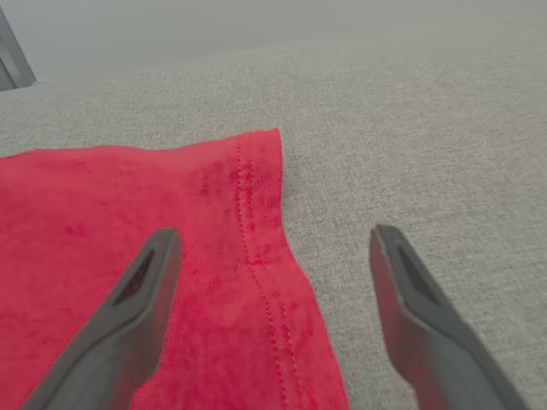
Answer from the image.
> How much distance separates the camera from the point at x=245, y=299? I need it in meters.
The depth is 0.14 meters.
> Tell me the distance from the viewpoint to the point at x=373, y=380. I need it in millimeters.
129 millimeters or so.
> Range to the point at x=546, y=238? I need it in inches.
The depth is 6 inches.
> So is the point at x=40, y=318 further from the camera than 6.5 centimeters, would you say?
Yes
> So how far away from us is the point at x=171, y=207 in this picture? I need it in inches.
That's 7 inches.
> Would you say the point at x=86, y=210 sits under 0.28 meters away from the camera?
Yes
